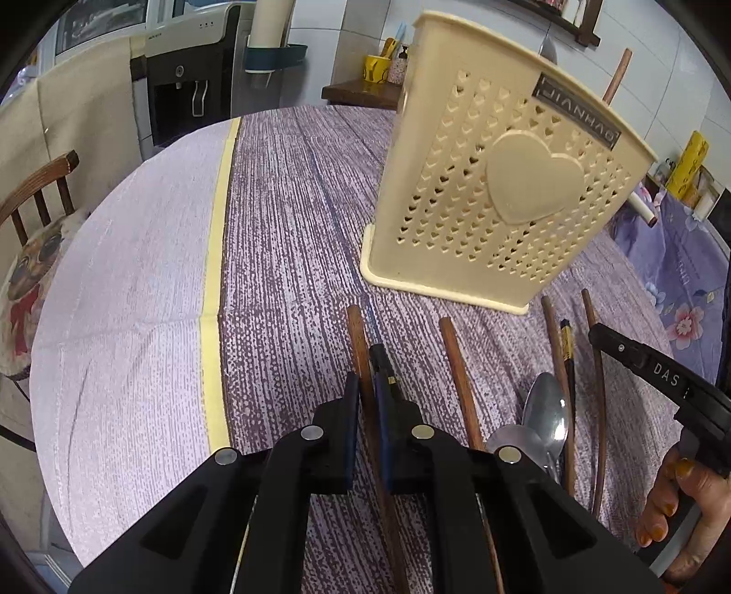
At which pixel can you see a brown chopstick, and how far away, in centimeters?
(359, 347), 14.9 centimeters

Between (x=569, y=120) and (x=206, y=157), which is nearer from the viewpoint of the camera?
(x=569, y=120)

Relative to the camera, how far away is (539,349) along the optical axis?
6.90 inches

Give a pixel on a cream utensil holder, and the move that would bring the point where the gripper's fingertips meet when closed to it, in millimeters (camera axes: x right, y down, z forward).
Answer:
(498, 192), offset (63, -89, -16)

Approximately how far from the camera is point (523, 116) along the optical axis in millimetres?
82

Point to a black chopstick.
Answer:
[382,366]

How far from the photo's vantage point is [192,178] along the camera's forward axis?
212 mm

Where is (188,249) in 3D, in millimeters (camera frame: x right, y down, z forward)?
(-124, -40, 164)

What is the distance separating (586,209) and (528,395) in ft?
0.362

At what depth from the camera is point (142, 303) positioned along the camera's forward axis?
0.438 ft

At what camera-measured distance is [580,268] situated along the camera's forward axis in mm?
260

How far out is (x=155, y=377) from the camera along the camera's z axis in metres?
0.112

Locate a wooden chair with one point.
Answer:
(35, 191)

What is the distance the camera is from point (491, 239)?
141mm

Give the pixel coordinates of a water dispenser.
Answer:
(192,78)

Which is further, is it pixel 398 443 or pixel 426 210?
pixel 426 210

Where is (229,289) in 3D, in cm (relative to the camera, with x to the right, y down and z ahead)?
(-8.2, -1.0, 15.4)

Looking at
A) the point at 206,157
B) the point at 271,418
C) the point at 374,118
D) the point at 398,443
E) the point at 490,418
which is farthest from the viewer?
the point at 374,118

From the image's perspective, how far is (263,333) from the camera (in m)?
0.142

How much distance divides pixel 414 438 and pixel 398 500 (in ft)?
0.203

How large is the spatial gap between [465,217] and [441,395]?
3.72 inches

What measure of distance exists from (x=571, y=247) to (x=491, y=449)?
0.127 metres
